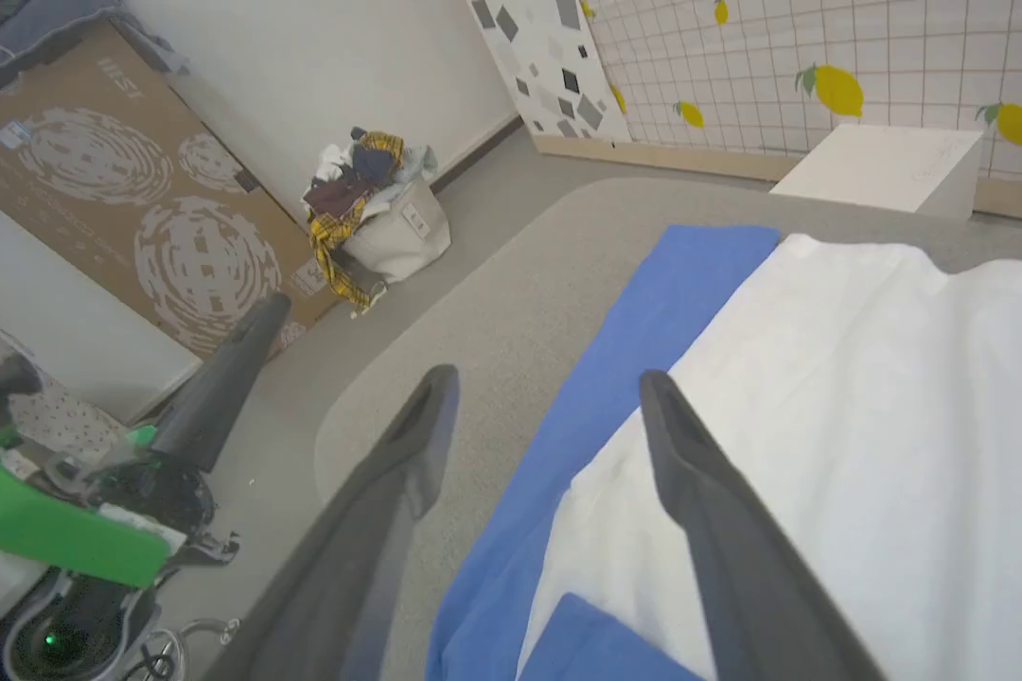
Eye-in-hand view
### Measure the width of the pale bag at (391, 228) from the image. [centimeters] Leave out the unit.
23.9

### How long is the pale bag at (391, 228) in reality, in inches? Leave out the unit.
13.5

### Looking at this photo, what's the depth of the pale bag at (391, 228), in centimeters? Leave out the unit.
156.3

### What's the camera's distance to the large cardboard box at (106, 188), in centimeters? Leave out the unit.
132.9

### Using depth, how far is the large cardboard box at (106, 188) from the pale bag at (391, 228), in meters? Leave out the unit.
0.822

